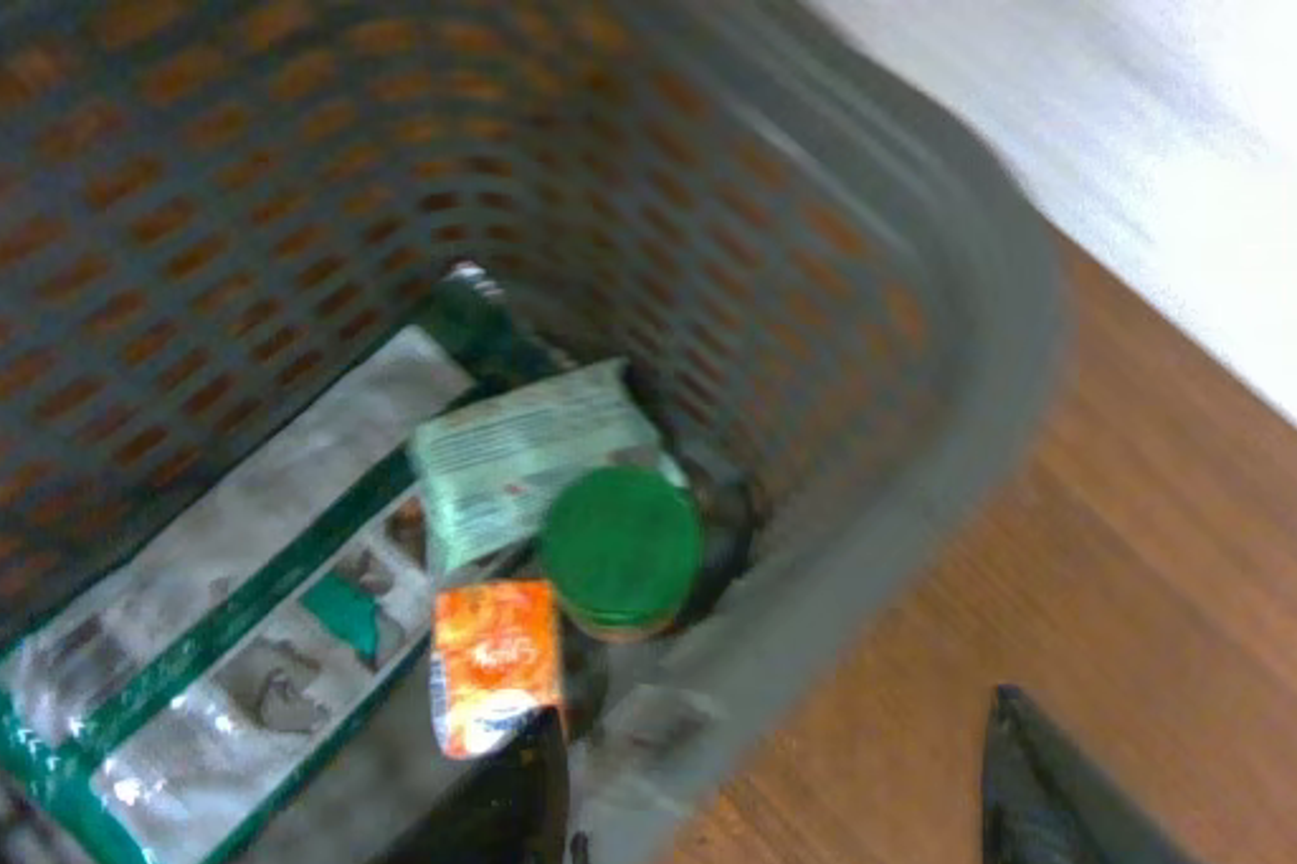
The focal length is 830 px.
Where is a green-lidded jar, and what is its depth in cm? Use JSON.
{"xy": [621, 533], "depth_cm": 34.2}
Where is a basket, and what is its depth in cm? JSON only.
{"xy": [234, 165], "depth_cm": 30.3}
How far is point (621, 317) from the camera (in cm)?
40.2
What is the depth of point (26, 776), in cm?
35.2
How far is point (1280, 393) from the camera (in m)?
0.53
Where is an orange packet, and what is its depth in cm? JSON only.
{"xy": [497, 670], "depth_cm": 37.2}
